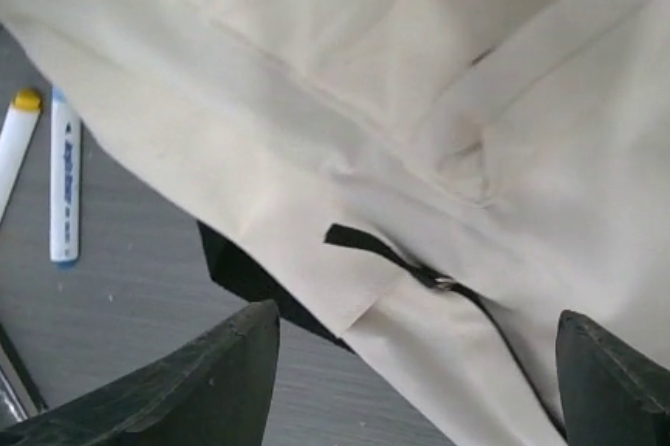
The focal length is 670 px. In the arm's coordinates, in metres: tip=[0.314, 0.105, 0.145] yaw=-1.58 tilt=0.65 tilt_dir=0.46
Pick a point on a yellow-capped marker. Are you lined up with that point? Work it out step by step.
Yellow-capped marker: pixel (23, 112)
Going straight down, the gripper lands at: (513, 207)
Offset right in the image ≈ -0.247 m
Offset up in the image ≈ 0.024 m
Image right, in the arm's axes = (cos(yaw), sin(yaw)) = (cos(-1.58), sin(-1.58)) = (-0.009, -1.000)
Image up, in the arm's axes = (-sin(yaw), cos(yaw)) = (1.000, -0.009)
Move = offset right × image right + offset up × image up = -0.247 × (-0.009, -1.000) + 0.024 × (1.000, -0.009) = (0.026, 0.247) m
Goal = tip + move = (0.314, 0.105) + (0.026, 0.247) = (0.340, 0.352) m
Length of the move = √(0.026² + 0.247²) = 0.248 m
Lined up (within 0.02 m)? 0.248 ≥ 0.02, so no
